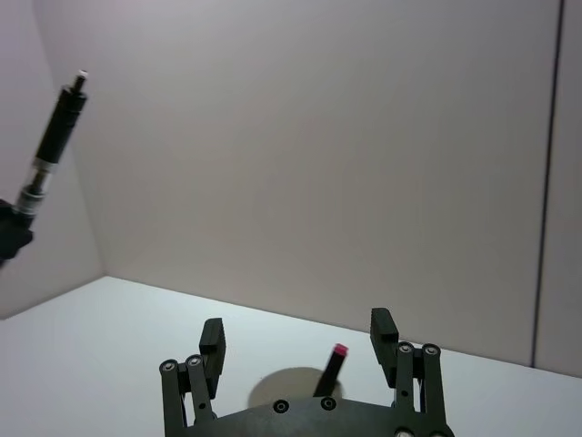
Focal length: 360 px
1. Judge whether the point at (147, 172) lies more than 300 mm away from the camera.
Yes
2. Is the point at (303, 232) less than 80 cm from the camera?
Yes
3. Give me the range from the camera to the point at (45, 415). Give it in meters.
~0.510 m
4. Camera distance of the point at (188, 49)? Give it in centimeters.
~61.9 cm
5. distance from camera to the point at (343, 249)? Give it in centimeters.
~56.9 cm
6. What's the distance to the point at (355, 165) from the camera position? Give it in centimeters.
~51.7 cm
